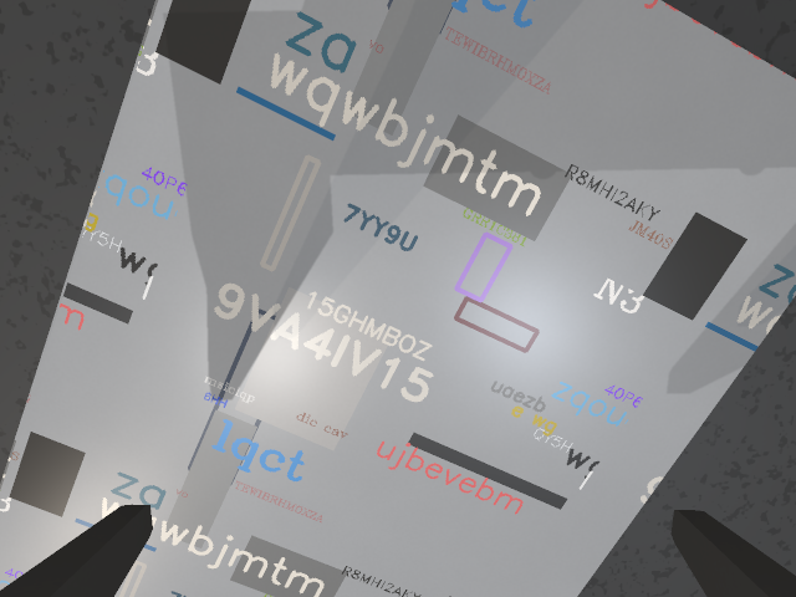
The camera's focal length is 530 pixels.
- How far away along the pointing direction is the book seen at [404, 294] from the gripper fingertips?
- Around 3.0 cm.
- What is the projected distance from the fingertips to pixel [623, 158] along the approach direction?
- Around 2.9 cm.
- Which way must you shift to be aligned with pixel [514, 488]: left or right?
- Right.
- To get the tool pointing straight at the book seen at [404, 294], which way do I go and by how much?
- Left: 0.1 cm / up: 3.9 cm.
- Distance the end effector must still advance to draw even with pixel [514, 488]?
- Around 3.5 cm.
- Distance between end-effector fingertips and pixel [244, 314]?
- Around 6.0 cm.
